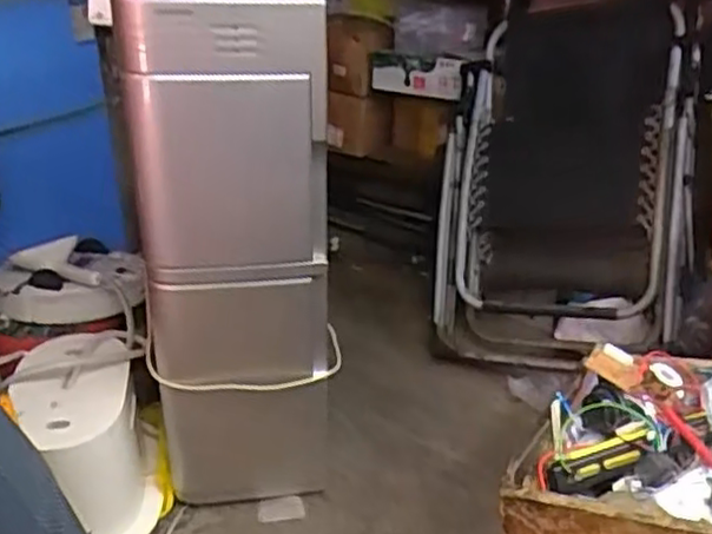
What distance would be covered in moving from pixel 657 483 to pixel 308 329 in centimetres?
89.0

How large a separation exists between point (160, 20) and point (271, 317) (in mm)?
576

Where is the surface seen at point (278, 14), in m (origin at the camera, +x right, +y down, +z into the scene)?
(-0.102, -0.336, 1.071)

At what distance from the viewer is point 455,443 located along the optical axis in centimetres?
194.8

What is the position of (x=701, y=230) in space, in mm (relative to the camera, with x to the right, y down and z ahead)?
(865, -90, 1911)

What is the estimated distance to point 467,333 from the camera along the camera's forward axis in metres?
2.284

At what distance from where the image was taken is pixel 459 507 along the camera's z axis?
5.373 ft

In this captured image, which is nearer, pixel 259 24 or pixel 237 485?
pixel 259 24

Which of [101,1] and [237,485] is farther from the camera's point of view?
[237,485]

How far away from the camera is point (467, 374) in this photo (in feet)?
7.223

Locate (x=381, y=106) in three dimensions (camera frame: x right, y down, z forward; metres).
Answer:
(0.083, -0.505, 2.503)

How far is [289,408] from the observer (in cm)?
200.6

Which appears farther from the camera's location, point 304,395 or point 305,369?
point 304,395

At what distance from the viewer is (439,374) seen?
2.232 metres

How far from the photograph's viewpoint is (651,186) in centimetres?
190.4

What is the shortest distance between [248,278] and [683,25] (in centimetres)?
126.9

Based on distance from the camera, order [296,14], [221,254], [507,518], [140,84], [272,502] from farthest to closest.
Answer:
[272,502] > [221,254] > [140,84] > [296,14] > [507,518]

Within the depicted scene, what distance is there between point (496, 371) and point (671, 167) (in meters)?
0.704

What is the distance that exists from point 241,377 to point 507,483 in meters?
0.907

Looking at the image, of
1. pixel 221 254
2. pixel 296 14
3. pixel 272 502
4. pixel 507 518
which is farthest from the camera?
pixel 272 502

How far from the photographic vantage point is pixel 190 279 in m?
1.411

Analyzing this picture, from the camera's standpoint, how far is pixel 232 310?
145.8 centimetres

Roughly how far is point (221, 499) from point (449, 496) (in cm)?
50.4
